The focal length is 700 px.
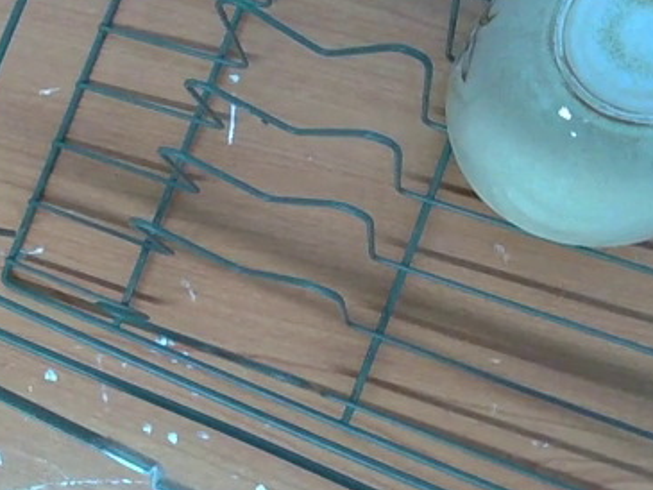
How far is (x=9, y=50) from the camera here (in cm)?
33.1

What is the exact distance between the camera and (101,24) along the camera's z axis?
33.0 centimetres

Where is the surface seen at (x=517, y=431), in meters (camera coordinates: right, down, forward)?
(0.078, 0.078, 0.298)

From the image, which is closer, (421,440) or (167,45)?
(421,440)

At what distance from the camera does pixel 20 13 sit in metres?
0.33

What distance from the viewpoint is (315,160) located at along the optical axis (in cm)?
31.7

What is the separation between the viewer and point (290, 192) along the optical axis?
1.036 feet

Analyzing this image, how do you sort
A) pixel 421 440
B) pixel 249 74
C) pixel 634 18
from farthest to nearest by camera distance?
pixel 249 74, pixel 421 440, pixel 634 18

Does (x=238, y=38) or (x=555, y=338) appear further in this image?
(x=238, y=38)

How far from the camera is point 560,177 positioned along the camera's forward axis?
24.1 cm

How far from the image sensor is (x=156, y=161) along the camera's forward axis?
320 mm

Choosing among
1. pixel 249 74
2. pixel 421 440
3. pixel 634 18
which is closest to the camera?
pixel 634 18

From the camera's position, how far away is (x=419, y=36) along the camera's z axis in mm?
323

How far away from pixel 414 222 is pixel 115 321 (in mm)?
140

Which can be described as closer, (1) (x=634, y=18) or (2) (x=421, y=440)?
(1) (x=634, y=18)

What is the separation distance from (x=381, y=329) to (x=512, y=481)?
82 mm

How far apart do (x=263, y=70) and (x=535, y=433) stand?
197 millimetres

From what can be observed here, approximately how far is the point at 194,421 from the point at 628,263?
0.630ft

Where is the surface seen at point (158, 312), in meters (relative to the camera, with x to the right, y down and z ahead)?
(-0.076, 0.030, 0.310)

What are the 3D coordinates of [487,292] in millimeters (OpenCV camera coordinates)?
(67, 20, 306)

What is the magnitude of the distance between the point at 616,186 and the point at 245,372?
0.16 meters

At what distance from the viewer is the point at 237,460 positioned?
0.983 feet

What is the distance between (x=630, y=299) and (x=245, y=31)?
20.4cm
